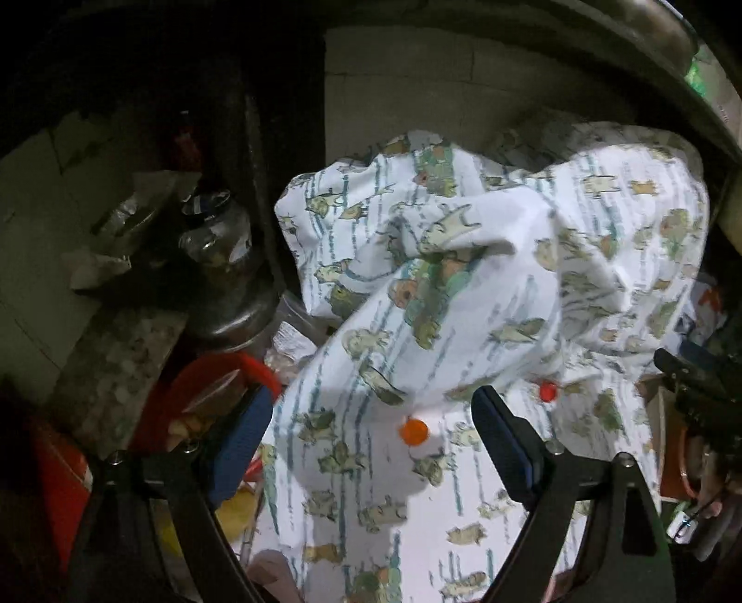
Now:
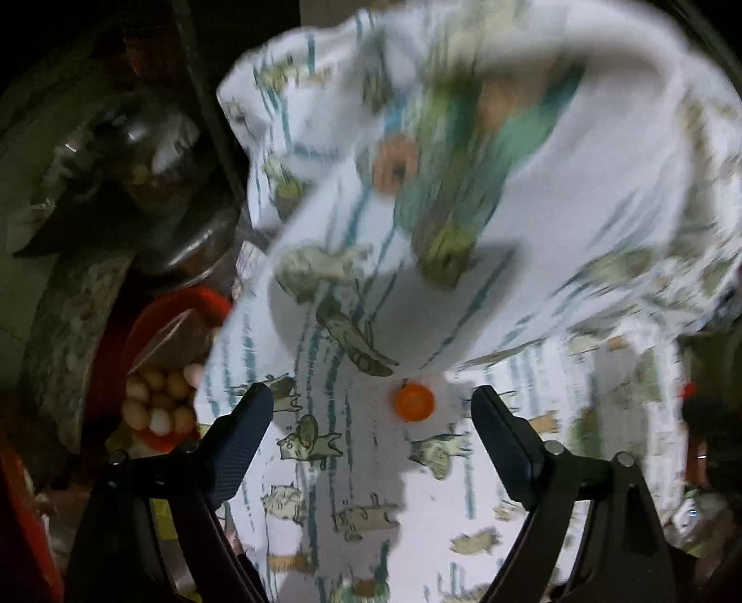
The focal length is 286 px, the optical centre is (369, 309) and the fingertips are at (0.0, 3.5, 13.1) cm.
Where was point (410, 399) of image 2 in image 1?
[411, 430]
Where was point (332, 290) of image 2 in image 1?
[369, 354]
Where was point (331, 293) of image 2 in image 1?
[368, 356]
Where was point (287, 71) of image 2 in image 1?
[328, 200]
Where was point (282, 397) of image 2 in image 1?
[324, 427]
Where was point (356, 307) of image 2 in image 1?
[382, 363]
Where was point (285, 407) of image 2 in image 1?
[325, 436]
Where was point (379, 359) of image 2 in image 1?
[395, 392]
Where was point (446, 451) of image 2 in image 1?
[438, 466]
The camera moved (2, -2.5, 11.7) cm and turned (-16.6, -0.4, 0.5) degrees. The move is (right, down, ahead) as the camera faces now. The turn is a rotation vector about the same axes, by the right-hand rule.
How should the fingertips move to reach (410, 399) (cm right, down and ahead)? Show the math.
Same point in image 1: (411, 430)
Lens distortion: too large to triangulate
Estimated depth ~ 21.8 cm
Right of the camera ~ 3.2 cm
Down from the camera ~ 7.1 cm
From the fingertips = (right, down, depth) - fingertips = (3.2, 7.1, 21.8) - (0.0, 3.5, 13.1) = (3.2, 3.6, 8.7) cm
Is that point where the fingertips would close? no
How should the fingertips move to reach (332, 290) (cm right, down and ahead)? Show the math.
Same point in image 1: (369, 354)
Lens distortion: small
Corrected for the turn = (369, 354) rotated by (16.6, 0.4, -0.5) degrees = (371, 271)
Disparity in x = 371 - 332 = 39 px
Pixels from centre = 371 - 369 = 2 px
Depth = (focal length * move right - pixels from centre * move ahead) / disparity = (286 * 2 - 2 * 11.7) / 39 = (572 - 23.4) / 39 = 548.6 / 39 = 14.1 cm
Right of the camera = (x - centre x) * depth / focal length = (332 - 369) * 14.1 / 286 = -1.8 cm
Down from the camera = (y - centre y) * depth / focal length = (290 - 309) * 14.1 / 286 = -0.9 cm
From the fingertips = (right, down, depth) - fingertips = (-1.8, -0.9, 14.1) - (0.0, 3.5, 13.1) = (-1.8, -4.4, 1.0) cm
Is that point where the fingertips would close? no
